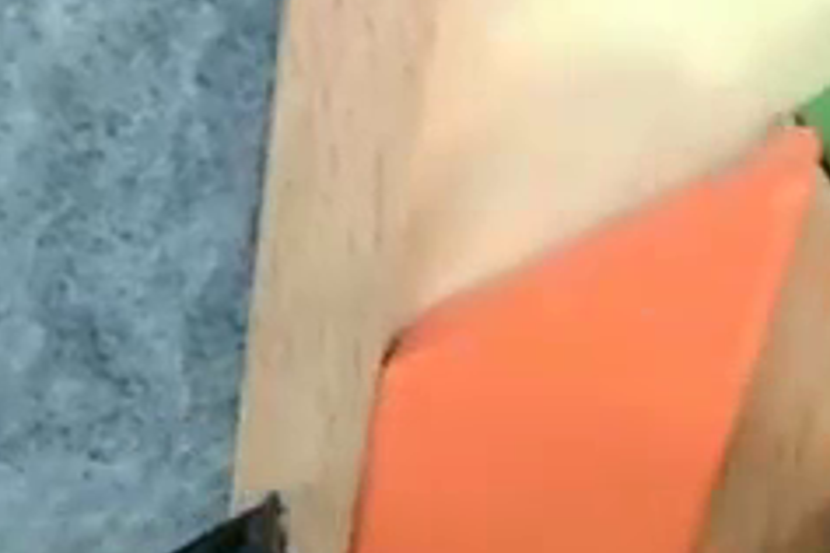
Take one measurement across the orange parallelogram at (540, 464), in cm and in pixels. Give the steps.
Actual size ~ 2.8 cm
Edges: (372, 410), (705, 517)
Size in pixels = sqrt((705 - 372)**2 + (517 - 410)**2) = 350 px
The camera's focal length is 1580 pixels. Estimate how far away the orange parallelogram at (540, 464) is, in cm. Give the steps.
Depth = focal length * actual size / size in pixels = 1580 * 2.8 / 350 = 12.6 cm
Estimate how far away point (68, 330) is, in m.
0.123
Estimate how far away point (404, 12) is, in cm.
10.1
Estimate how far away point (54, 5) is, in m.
0.109
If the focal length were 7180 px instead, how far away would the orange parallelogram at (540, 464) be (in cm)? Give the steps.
Depth = focal length * actual size / size in pixels = 7180 * 2.8 / 350 = 57.4 cm
